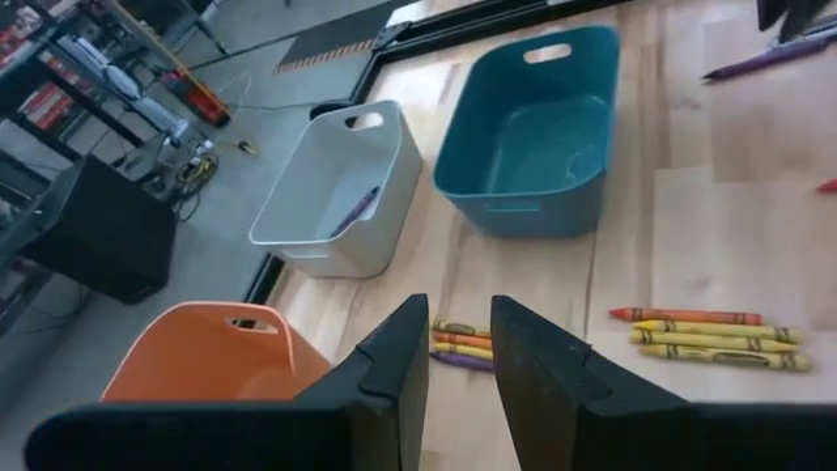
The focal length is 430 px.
aligned with the teal bin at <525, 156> within 4.8 centimetres? -> No.
lateral/vertical alignment correction for the yellow crayon at <782, 334>
Give it in cm. Answer in a sentence. -> Shift it 21.4 centimetres right and 9.0 centimetres down.
depth from camera for the purple crayon at <461, 360>
Give it in cm. Answer in a sentence. -> Its depth is about 34.7 centimetres.
